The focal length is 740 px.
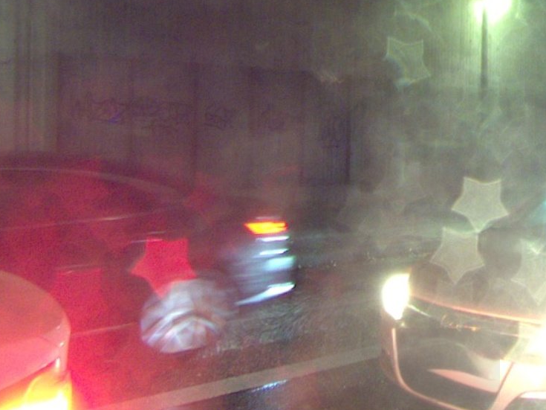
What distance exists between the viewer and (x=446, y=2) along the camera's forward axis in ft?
49.7

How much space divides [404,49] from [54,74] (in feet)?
22.3

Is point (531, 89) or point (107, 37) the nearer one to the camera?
point (107, 37)

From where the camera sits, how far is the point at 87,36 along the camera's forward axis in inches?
442

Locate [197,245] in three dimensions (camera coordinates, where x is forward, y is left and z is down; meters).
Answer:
(5.32, 0.50, 0.26)

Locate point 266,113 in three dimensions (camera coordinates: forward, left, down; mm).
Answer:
(12961, 93, -1531)

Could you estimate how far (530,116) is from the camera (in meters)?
16.9

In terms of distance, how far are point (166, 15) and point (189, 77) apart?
3.26 feet

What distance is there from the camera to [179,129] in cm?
1213

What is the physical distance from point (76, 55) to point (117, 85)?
708 mm

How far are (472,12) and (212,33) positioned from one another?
251 inches

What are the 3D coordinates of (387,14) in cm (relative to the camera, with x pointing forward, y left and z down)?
(1426, -226, -362)

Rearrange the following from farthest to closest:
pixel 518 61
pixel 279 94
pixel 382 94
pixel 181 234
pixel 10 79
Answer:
pixel 518 61, pixel 382 94, pixel 279 94, pixel 10 79, pixel 181 234

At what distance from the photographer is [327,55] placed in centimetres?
1357

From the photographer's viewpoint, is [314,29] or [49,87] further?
[314,29]

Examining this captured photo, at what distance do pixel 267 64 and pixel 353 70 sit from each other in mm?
1929

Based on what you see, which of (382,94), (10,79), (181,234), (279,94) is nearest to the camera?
(181,234)

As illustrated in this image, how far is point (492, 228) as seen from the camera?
15.7ft

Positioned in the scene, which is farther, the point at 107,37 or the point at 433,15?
the point at 433,15

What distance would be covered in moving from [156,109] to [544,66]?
10.1 meters

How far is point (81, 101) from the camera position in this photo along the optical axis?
11.3 meters

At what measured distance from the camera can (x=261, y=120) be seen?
42.3 ft

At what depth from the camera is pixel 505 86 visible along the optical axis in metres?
16.4
